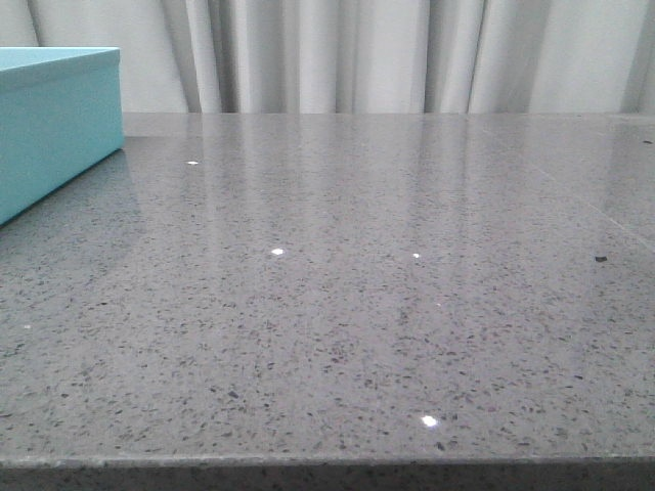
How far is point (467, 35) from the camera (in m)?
0.712
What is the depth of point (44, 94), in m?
0.384
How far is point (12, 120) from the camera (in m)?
0.347
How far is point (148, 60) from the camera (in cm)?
71.6
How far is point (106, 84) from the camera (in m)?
0.498
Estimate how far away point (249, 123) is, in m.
0.769
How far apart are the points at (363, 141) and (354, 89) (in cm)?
8.4
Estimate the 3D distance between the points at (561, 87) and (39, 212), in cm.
73.7
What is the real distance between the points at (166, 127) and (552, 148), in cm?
61.0
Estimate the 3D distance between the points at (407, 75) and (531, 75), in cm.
21.4
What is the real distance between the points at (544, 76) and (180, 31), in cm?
57.2
